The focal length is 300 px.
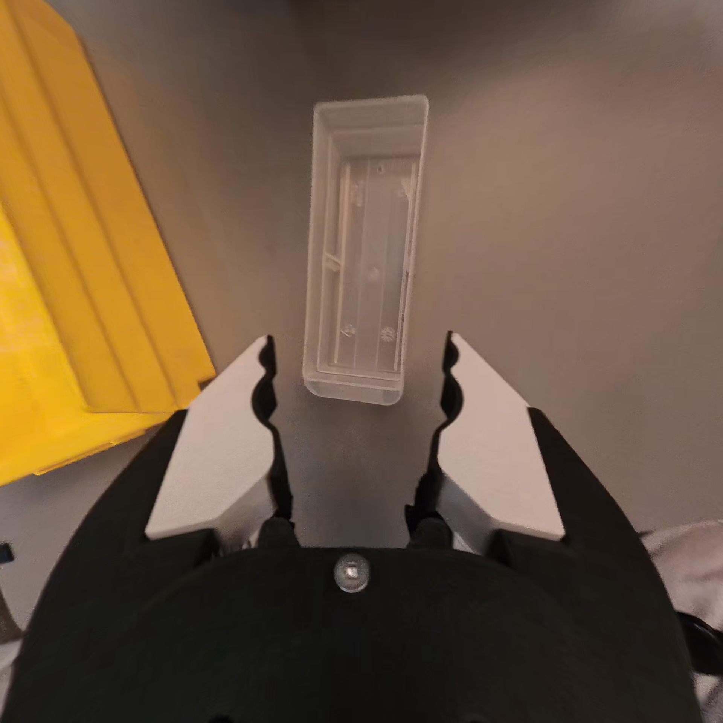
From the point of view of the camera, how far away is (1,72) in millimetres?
149

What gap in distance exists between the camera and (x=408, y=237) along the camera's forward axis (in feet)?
0.613

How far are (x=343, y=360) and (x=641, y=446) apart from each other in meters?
0.182

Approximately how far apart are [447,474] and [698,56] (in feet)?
0.783

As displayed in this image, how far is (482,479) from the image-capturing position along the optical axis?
0.226ft

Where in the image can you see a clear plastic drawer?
(365, 250)

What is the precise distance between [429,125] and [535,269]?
0.104 metres

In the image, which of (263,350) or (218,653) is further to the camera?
(263,350)

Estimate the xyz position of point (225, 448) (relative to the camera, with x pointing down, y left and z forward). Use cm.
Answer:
(2.2, 3.5, 7.7)

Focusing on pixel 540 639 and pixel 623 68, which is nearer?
pixel 540 639

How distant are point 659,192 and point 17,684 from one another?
268 mm

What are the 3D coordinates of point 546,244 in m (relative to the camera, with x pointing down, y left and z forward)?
(-0.066, -0.104, 0.171)

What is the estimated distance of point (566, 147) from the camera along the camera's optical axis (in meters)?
0.164

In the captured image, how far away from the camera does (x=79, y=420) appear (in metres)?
0.257

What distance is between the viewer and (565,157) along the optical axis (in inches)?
6.47

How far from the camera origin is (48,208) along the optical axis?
146 millimetres

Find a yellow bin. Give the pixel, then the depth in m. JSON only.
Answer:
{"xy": [78, 234], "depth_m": 0.156}

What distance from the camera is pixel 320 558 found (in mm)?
52

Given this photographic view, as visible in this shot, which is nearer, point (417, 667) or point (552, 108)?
point (417, 667)
